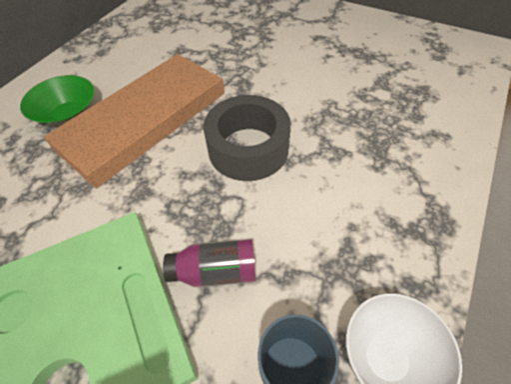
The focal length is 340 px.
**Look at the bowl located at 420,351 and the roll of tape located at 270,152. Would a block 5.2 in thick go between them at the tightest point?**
yes

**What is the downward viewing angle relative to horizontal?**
55 degrees

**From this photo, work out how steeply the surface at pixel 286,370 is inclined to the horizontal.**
0 degrees

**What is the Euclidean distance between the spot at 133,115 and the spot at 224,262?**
10.5 in

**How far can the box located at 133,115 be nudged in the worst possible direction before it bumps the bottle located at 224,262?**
6.0 in

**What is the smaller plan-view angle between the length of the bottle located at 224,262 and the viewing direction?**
87 degrees

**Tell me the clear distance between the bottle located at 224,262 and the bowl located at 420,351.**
3.8 in

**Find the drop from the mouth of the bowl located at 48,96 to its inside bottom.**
1.0 in

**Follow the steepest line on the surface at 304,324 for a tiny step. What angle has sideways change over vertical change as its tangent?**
1 degree

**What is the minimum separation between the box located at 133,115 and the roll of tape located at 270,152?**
2.0 in

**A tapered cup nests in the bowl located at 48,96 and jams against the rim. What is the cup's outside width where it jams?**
4.0 in

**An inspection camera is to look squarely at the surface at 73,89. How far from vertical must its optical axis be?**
41 degrees

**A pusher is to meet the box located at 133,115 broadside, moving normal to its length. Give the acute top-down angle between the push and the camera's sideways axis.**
42 degrees

